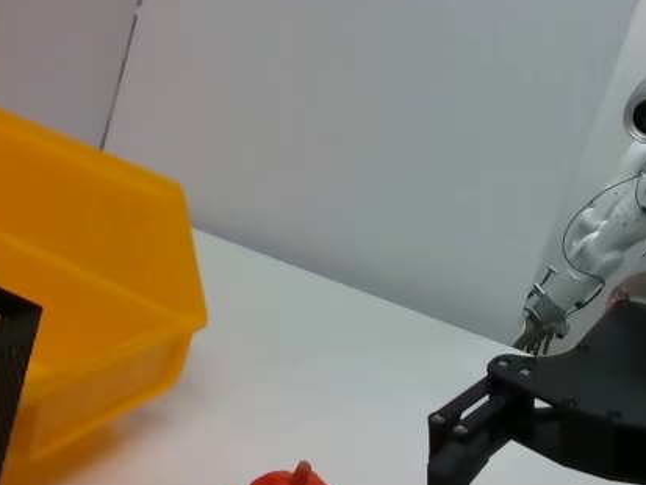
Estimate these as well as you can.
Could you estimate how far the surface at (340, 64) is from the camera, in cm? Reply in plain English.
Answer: From where the picture was taken, the surface at (340, 64) is about 80.3cm away.
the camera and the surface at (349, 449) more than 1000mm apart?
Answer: no
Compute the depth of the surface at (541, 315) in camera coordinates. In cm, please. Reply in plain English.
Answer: Seen from the camera, the surface at (541, 315) lies at a depth of 206.8cm.
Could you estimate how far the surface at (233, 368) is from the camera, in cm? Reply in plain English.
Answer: Measured from the camera, the surface at (233, 368) is 58.7cm away.
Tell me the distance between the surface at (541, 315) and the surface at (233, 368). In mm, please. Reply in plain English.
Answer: The distance of the surface at (541, 315) from the surface at (233, 368) is about 1576mm.
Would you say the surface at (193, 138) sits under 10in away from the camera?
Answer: no
